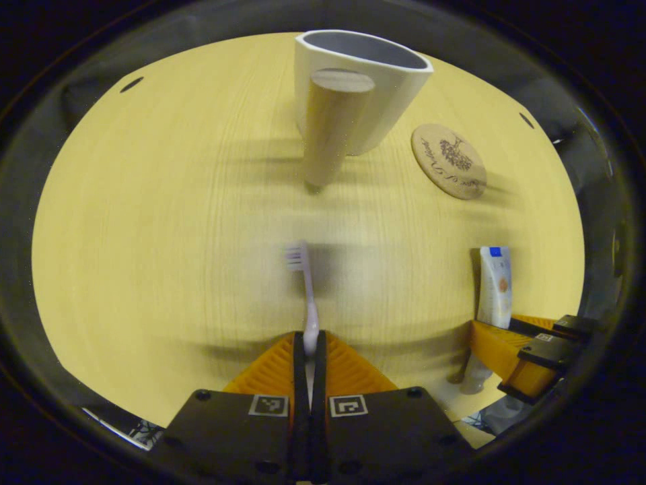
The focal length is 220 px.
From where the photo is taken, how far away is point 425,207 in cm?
17.4

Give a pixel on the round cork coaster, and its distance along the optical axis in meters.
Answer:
[448, 162], 0.183 meters

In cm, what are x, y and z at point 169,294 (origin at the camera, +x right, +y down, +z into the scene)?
(-12.7, 4.9, 14.1)

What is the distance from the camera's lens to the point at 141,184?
15.0 centimetres

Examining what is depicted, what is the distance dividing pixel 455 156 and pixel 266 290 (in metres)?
0.241

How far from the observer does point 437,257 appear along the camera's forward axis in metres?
0.167

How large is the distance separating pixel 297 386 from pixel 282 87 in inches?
11.39

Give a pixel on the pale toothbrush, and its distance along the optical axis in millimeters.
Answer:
(307, 289), 152 millimeters

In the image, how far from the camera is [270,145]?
0.168 metres

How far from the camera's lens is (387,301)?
0.521ft

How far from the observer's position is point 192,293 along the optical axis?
5.69 inches

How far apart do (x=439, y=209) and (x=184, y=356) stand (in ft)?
0.897

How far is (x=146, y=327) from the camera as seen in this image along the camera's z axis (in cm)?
13.3

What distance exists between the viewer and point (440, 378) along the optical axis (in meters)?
0.154

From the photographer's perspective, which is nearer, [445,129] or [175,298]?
[175,298]

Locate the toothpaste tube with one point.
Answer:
[495, 286]

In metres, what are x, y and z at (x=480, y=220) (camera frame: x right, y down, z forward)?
(0.165, -0.027, 0.181)

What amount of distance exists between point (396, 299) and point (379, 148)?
151 mm

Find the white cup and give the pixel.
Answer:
(379, 77)

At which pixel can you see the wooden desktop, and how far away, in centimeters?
[155,236], 14.6 centimeters
